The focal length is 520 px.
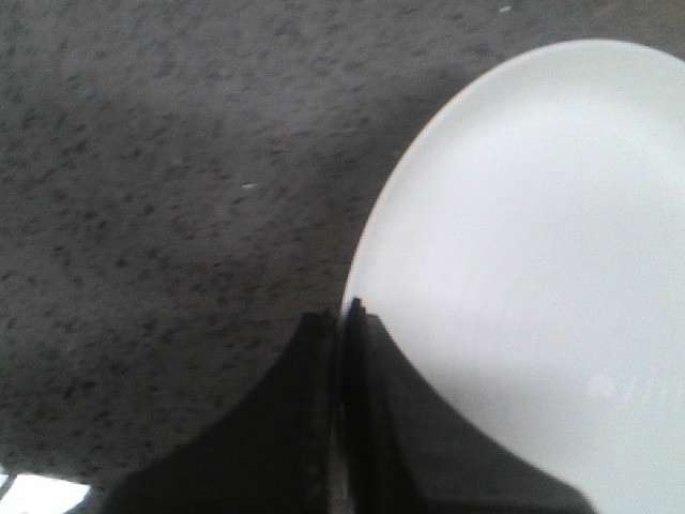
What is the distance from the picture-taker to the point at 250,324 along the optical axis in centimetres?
16.7

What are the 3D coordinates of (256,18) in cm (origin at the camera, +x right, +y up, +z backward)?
(-3.0, 7.5, -18.4)

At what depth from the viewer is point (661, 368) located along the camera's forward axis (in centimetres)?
18.5

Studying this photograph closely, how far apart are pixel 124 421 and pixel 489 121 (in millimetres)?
141

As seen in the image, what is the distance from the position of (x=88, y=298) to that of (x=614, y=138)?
179 mm

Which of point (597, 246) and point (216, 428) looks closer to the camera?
point (216, 428)

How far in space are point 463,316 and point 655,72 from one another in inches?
3.99

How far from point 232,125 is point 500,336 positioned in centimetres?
11.1

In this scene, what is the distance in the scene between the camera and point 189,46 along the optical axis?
0.578 feet

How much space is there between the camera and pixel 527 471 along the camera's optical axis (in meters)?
0.06

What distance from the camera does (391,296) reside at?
0.512ft

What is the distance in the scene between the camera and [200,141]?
0.566 feet

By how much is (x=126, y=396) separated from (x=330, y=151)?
0.10m

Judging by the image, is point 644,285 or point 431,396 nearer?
point 431,396

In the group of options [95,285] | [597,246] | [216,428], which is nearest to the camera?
[216,428]

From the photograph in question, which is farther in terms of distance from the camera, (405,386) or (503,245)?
(503,245)

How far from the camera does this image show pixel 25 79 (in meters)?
0.16

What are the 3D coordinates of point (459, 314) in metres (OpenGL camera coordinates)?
(0.036, -0.025, -0.163)

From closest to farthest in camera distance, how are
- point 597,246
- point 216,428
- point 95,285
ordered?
1. point 216,428
2. point 95,285
3. point 597,246

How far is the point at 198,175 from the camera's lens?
0.17m

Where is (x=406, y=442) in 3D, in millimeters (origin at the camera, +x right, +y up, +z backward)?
(8, -28, -70)

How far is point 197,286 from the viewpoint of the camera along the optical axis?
0.16 metres

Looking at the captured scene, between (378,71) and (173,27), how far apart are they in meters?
0.07
